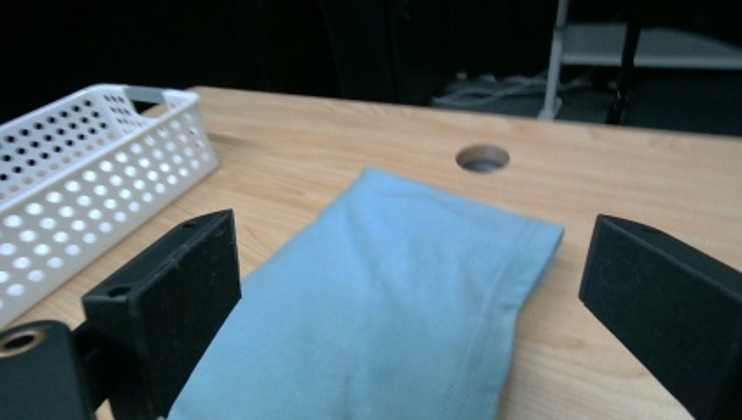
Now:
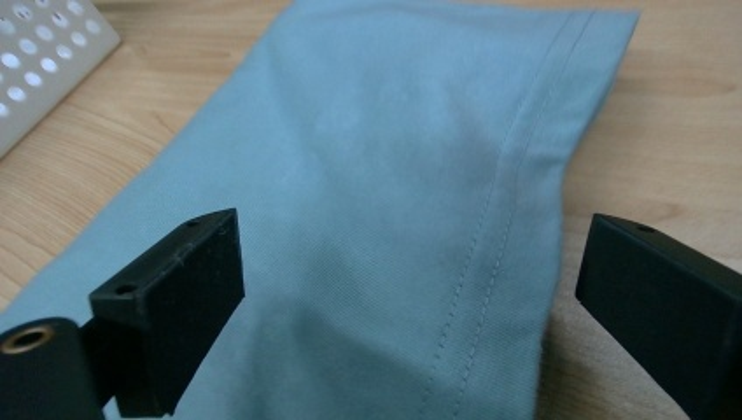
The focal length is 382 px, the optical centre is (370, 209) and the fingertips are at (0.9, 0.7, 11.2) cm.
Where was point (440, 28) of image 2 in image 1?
[455, 219]
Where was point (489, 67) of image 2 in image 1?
[481, 249]
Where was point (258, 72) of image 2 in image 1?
[338, 221]
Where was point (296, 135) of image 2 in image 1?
[366, 268]
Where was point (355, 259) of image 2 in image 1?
[406, 345]
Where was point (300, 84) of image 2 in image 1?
[369, 236]
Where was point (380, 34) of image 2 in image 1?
[420, 214]
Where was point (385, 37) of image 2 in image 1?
[423, 217]
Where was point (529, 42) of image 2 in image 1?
[503, 237]
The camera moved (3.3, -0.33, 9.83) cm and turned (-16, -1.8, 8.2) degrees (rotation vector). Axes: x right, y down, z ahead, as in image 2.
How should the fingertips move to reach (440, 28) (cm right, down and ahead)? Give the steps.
Match in image 1: (455, 219)
Lens distortion: small
Corrected for the turn = (455, 219) rotated by (16, 1.8, -8.2) degrees = (464, 96)
Disparity in y = 96 - 28 = 68 px
Pixels from centre = 96 - 209 = -113 px
Depth = (focal length * move down - pixels from centre * move ahead) / disparity = (382 * (-0.33) - (-113) * 9.83) / 68 = (-126.06 - (-1110.79)) / 68 = 984.73 / 68 = 14.5 cm
Right of the camera = (x - centre x) * depth / focal length = (440 - 370) * 14.5 / 382 = 2.7 cm
Down from the camera = (y - centre y) * depth / focal length = (28 - 209) * 14.5 / 382 = -6.9 cm
From the fingertips = (right, down, depth) - fingertips = (2.7, -6.9, 14.5) - (0.9, 0.7, 11.2) = (1.8, -7.6, 3.3) cm
Would the fingertips close on that exact spot? no
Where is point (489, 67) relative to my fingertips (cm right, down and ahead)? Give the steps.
Match in image 1: (481, 249)
Lens distortion: small
Corrected for the turn = (481, 249) rotated by (16, 1.8, -8.2) degrees = (493, 124)
Disparity in y = 124 - 67 = 57 px
Pixels from centre = 124 - 209 = -85 px
Depth = (focal length * move down - pixels from centre * move ahead) / disparity = (382 * (-0.33) - (-85) * 9.83) / 57 = (-126.06 - (-835.55)) / 57 = 709.49 / 57 = 12.4 cm
Right of the camera = (x - centre x) * depth / focal length = (489 - 370) * 12.4 / 382 = 3.9 cm
Down from the camera = (y - centre y) * depth / focal length = (67 - 209) * 12.4 / 382 = -4.6 cm
From the fingertips = (right, down, depth) - fingertips = (3.9, -4.6, 12.4) - (0.9, 0.7, 11.2) = (3.0, -5.3, 1.2) cm
Would the fingertips close on that exact spot? no
